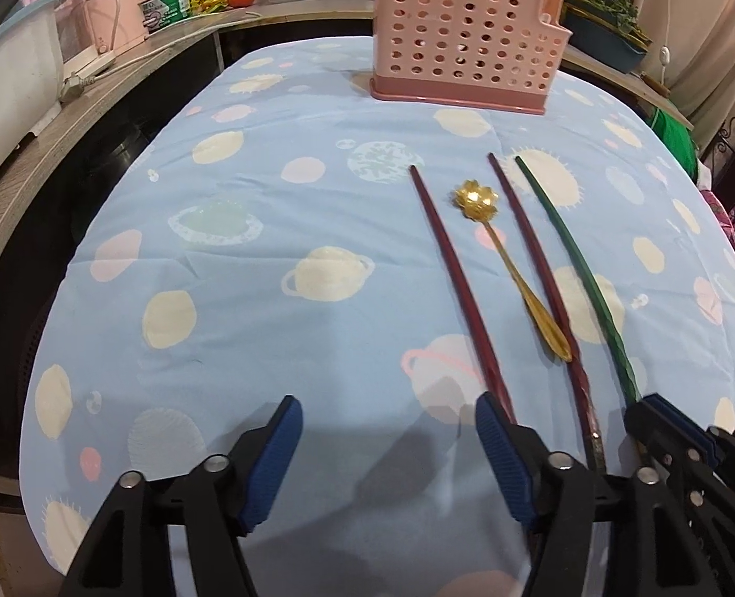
Figure out the depth difference between the spot at (396,387) and the closer spot at (377,501)
[cm]

2.4 centimeters more distance.

What is the depth value of the spot at (209,221), in cm?

Roughly 18.0 centimeters from the viewpoint.

How far is the spot at (588,333) from me, looking through this camera, in cm?

The depth is 14.3 centimeters.

Range to the spot at (496,293), in cm?

That's 15.6 centimeters.

Quick one: depth of the spot at (548,481), in cm?

It's 6.4 centimeters away.

Distance of the spot at (625,468) from camera < 25 centimeters?

Yes

